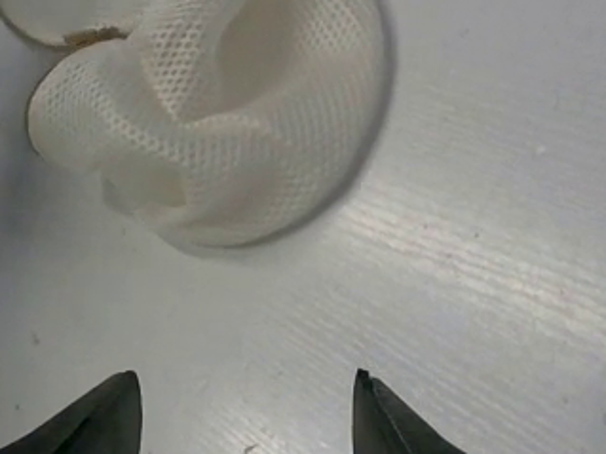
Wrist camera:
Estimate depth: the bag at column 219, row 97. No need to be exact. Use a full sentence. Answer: In camera coordinates, the bag at column 219, row 97 has a depth of 35 centimetres.
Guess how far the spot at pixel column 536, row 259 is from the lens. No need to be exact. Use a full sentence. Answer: The range from the camera to the spot at pixel column 536, row 259 is 30 centimetres.
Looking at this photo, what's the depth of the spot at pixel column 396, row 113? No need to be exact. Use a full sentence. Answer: Along the camera's viewing axis, the spot at pixel column 396, row 113 is 35 centimetres out.
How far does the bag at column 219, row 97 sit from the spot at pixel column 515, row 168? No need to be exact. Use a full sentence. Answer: The 3D distance between the spot at pixel column 515, row 168 and the bag at column 219, row 97 comes to 14 centimetres.
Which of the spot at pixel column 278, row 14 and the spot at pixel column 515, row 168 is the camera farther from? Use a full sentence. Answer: Of the spot at pixel column 278, row 14 and the spot at pixel column 515, row 168, the one with the larger depth is the spot at pixel column 278, row 14.
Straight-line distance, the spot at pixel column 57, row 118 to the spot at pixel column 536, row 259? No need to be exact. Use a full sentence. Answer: From the spot at pixel column 57, row 118 to the spot at pixel column 536, row 259 it is 22 centimetres.
